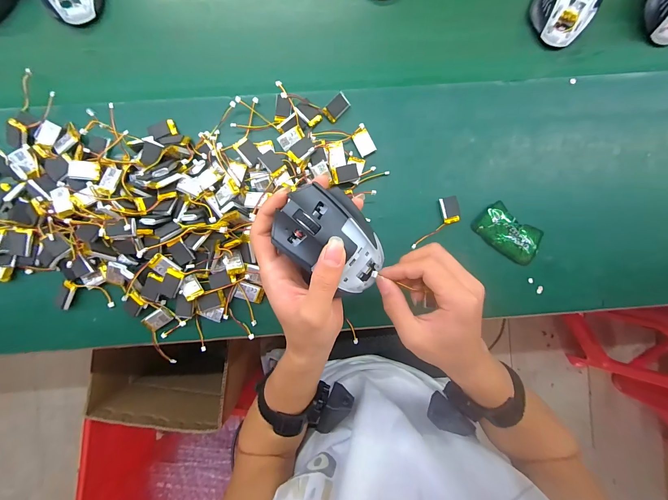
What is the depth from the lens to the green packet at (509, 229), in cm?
36.4
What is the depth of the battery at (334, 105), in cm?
35.8
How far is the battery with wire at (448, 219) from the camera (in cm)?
36.5
